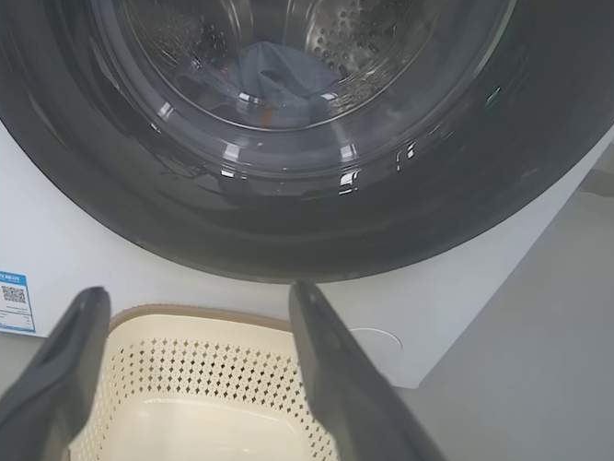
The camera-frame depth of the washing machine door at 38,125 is 30.8 cm.
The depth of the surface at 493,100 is 35.7 cm.
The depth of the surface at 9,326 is 48.7 cm.
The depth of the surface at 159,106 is 35.9 cm.
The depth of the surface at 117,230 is 37.5 cm.
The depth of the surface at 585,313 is 92.6 cm.
